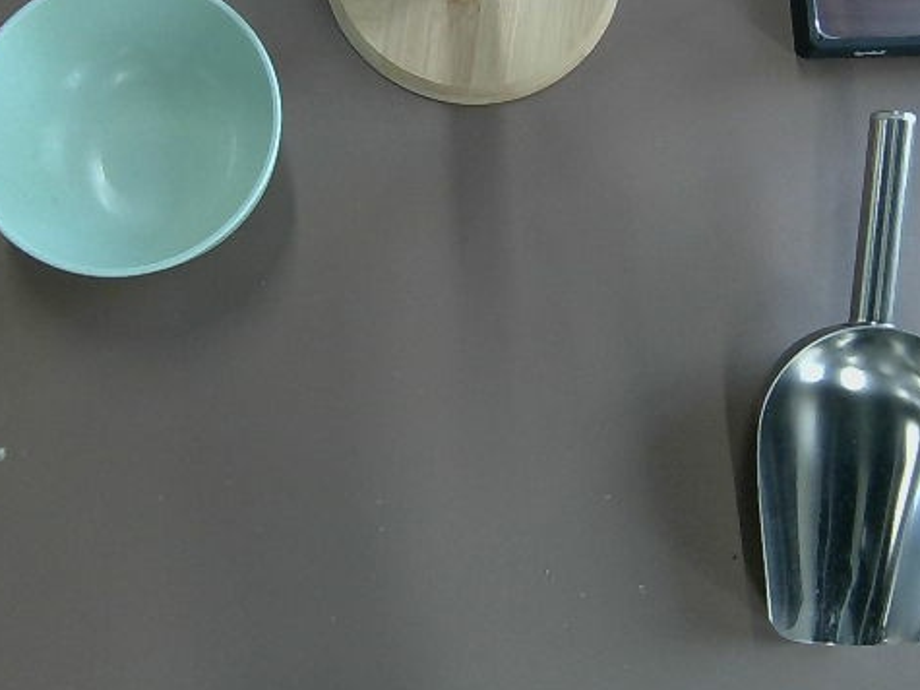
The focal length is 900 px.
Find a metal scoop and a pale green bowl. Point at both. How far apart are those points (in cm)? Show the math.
Metal scoop: at (870, 413), depth ≈ 40.1 cm
Pale green bowl: at (122, 107), depth ≈ 42.4 cm
Gap in the image plane ≈ 37.1 cm
Depth gap = 42.4 − 40.1 = 2.3 cm
Straight-line distance = √(gap in the image plane² + depth gap²) = √(37.1² + 2.3²) = 37.2 cm
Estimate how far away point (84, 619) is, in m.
0.401
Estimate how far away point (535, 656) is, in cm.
40.4
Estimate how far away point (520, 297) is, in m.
0.431
